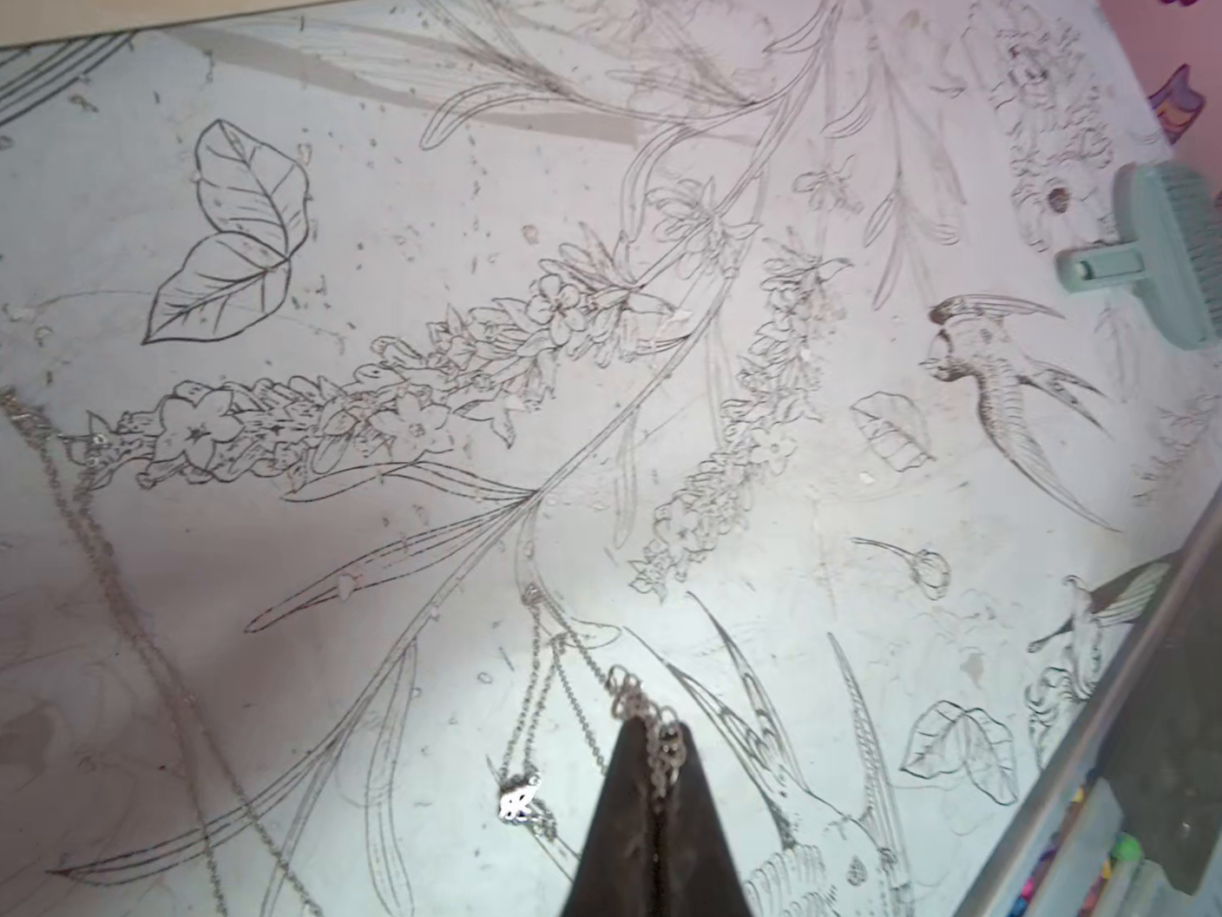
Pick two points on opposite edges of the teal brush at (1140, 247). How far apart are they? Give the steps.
True size: about 11.1 cm
Opposite edges: (1115, 177), (1176, 346)
Size in pixels = sqrt((1176 - 1115)^2 + (346 - 177)^2) = 180 px
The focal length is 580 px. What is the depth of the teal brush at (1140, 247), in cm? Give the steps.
Depth = focal length * true size / size in pixels = 580 * 11.1 / 180 = 35.8 cm
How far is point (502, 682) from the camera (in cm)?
17.6
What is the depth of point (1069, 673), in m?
0.28
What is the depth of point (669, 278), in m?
0.23
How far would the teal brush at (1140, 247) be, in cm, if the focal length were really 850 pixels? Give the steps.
Depth = focal length * true size / size in pixels = 850 * 11.1 / 180 = 52.4 cm
